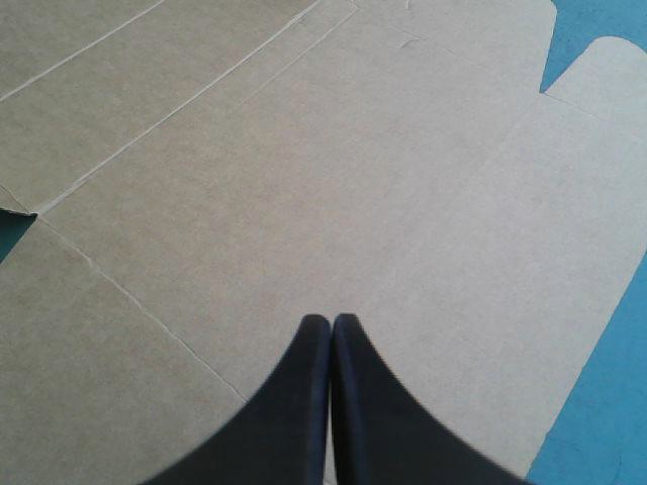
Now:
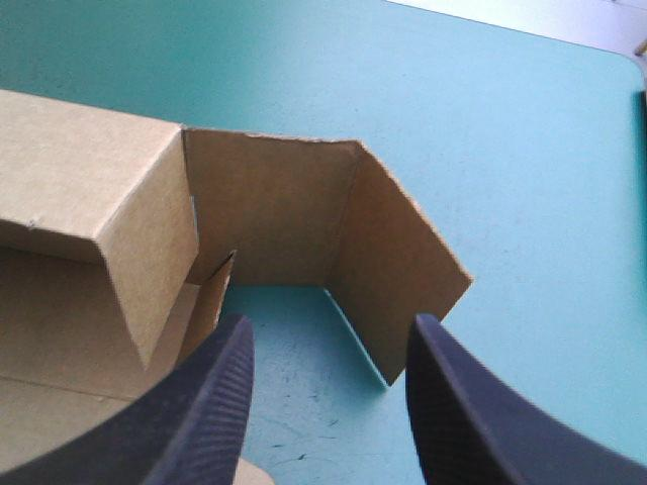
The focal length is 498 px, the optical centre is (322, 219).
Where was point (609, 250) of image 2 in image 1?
out of view
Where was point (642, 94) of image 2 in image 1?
out of view
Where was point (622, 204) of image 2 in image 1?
out of view
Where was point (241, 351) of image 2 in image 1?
on the gripper
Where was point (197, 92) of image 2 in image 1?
out of view
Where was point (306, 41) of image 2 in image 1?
out of view
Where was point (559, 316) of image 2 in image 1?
out of view
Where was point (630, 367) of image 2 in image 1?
out of view
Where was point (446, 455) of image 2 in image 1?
on the gripper
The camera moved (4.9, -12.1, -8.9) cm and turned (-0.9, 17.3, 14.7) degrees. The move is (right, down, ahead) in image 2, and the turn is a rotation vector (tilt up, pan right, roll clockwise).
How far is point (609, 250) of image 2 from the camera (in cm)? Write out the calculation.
Match in image 1: out of view, so can't triangulate
Depth ~ 50.1 cm
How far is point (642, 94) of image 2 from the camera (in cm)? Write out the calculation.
Match in image 1: out of view, so can't triangulate
Depth ~ 65.2 cm
